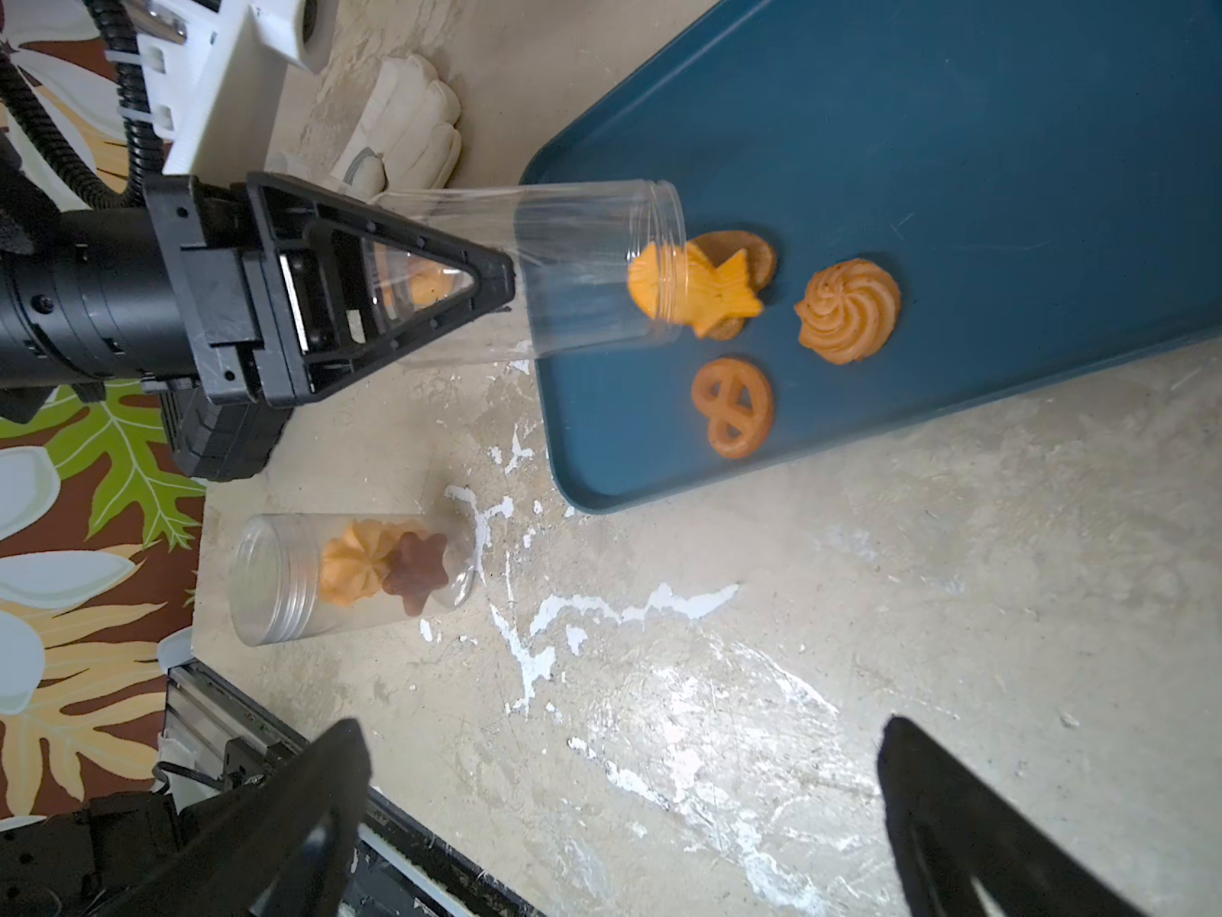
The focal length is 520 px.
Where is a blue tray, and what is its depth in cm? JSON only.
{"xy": [999, 158], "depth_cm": 20.0}
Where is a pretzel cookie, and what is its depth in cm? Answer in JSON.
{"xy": [732, 403], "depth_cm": 25.0}
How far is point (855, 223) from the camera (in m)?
0.23
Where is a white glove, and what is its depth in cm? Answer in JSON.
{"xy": [404, 125], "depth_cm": 41.8}
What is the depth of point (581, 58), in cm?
33.2
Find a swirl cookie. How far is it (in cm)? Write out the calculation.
Position in the image: (849, 308)
Edge pixels: (808, 285), (889, 336)
Size in the image = sqrt((889 - 808)**2 + (336 - 285)**2) = 96 px
Real size ~ 3.9 cm
Depth = focal length * real size / size in the image = 520 * 3.9 / 96 = 21.1 cm
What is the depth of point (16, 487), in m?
0.54
